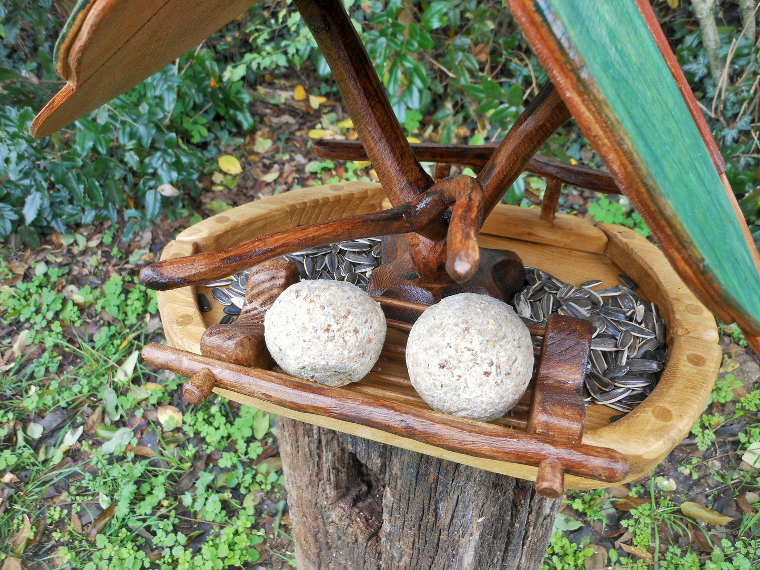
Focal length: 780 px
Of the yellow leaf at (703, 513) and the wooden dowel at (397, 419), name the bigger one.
The wooden dowel, by longest dimension.
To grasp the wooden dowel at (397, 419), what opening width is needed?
About 1.5 centimeters, judging by the image.
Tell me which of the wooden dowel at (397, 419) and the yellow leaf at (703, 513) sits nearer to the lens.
Pretty sure it's the wooden dowel.
